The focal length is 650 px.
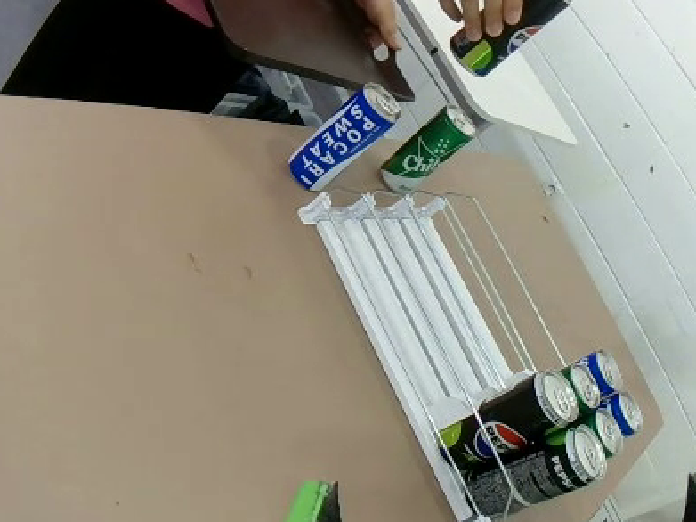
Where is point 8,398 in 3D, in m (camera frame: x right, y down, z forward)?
(-0.226, 0.087, 0.379)

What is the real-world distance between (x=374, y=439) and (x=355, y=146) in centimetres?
29.6

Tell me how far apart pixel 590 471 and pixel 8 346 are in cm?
48.4

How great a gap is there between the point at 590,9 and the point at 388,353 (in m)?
1.861

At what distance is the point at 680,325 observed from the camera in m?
1.860

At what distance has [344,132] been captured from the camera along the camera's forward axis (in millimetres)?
662

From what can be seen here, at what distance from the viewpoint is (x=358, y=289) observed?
67.0 cm

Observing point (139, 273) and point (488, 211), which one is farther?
point (488, 211)

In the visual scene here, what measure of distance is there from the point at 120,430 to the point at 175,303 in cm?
12.4

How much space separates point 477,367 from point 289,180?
1.009 feet

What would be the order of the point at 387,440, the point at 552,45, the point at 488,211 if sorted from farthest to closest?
the point at 552,45, the point at 488,211, the point at 387,440

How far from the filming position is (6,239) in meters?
0.436

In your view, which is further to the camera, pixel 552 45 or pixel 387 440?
pixel 552 45

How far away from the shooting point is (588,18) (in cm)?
202.7

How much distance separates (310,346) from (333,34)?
0.503m

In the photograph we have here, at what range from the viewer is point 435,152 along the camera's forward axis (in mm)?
776

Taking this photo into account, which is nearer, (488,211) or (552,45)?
(488,211)

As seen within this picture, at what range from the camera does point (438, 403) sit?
2.163 feet

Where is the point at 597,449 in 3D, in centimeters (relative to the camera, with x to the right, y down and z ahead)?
(22.8, 17.4, 54.5)

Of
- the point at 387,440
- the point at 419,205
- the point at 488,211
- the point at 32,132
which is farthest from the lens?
the point at 488,211

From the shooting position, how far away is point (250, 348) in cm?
54.4

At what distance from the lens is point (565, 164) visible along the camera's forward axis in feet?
6.914

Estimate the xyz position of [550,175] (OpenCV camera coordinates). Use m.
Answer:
(0.700, -0.302, 2.149)
